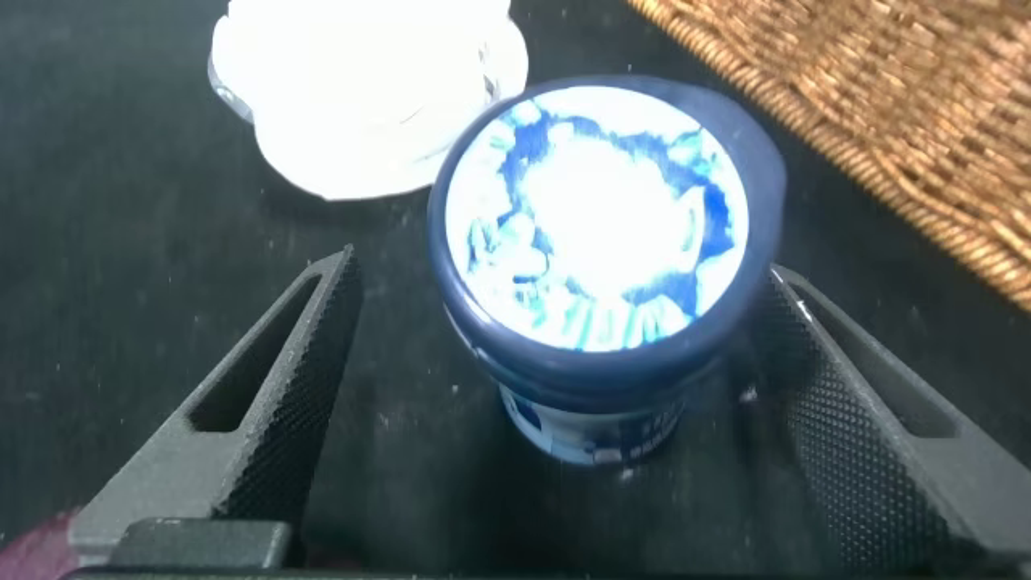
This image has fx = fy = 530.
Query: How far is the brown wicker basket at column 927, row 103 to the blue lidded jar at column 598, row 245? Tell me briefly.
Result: That's roughly 4.3 inches.
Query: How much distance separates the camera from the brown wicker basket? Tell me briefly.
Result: 4.7 inches from the camera.
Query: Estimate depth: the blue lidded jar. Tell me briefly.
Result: That's 2.5 inches.
